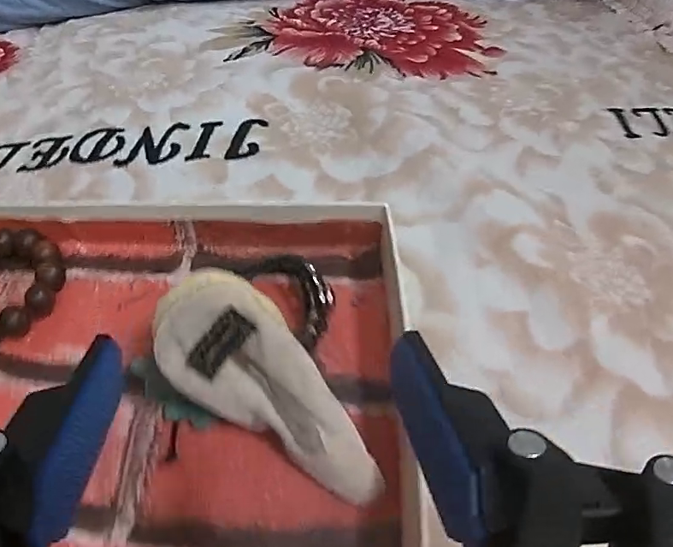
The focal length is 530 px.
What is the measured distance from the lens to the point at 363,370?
0.853ft

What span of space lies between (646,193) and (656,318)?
0.399 feet

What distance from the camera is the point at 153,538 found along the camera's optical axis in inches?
7.71

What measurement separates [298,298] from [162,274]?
3.25 inches

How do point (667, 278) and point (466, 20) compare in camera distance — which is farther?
point (466, 20)

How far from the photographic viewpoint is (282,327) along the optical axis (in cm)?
23.0

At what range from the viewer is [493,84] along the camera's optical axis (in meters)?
0.452

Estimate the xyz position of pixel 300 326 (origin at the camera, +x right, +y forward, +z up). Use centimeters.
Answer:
(-1.8, 27.5, -2.8)

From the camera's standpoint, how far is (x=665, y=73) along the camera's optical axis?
19.53 inches

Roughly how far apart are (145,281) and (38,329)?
70mm

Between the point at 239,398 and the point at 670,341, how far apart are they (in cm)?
23.5

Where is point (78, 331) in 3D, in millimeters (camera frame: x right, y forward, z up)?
(-140, 265, -35)

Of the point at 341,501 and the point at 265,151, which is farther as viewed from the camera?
the point at 265,151

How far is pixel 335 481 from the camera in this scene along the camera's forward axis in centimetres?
21.4

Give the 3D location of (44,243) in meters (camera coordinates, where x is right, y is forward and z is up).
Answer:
(-0.178, 0.288, 0.015)

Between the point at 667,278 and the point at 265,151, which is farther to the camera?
the point at 265,151

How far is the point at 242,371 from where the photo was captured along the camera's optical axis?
227mm

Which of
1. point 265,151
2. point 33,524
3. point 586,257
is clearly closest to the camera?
point 33,524

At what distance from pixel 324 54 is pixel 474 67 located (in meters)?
0.152

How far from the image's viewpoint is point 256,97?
0.435m

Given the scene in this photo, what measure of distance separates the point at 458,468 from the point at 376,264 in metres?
0.227

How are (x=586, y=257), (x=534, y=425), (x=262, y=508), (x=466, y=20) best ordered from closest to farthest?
(x=262, y=508) → (x=534, y=425) → (x=586, y=257) → (x=466, y=20)

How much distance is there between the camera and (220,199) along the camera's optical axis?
350mm
